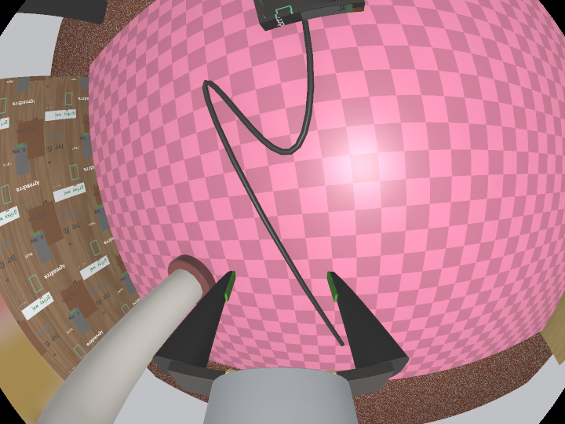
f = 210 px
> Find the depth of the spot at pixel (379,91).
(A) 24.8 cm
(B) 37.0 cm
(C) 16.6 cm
C
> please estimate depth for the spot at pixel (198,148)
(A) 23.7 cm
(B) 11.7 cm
A
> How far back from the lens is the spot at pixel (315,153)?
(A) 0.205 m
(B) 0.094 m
A
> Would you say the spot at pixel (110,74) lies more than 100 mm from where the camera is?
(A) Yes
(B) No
A
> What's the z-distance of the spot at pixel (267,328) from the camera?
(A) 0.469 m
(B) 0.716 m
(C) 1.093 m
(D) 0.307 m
D
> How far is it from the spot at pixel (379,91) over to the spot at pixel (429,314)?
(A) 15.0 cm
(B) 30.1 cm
B
